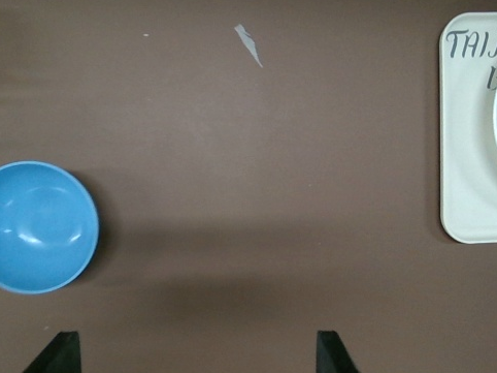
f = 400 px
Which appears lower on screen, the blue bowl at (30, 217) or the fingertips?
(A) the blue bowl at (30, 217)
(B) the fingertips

B

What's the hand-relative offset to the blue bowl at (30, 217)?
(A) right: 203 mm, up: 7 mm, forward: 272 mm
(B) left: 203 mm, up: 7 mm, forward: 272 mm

B

